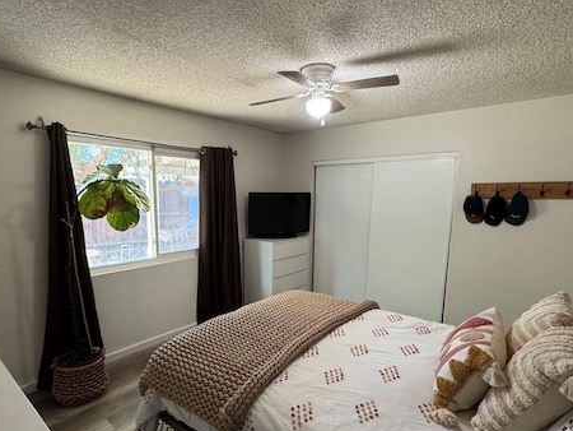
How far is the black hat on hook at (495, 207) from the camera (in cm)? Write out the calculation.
Opposite edges: (499, 192), (490, 226)
Real size ~ 31.5 cm
Size in pixels = sqrt((499 - 490)**2 + (226 - 192)**2) = 35 px
Focal length ~ 330 px
Depth = focal length * real size / size in pixels = 330 * 31.5 / 35 = 297.0 cm
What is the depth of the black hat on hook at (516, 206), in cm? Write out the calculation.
Opposite edges: (521, 191), (513, 226)
Real size ~ 31.1 cm
Size in pixels = sqrt((521 - 513)**2 + (226 - 191)**2) = 36 px
Depth = focal length * real size / size in pixels = 330 * 31.1 / 36 = 285.1 cm
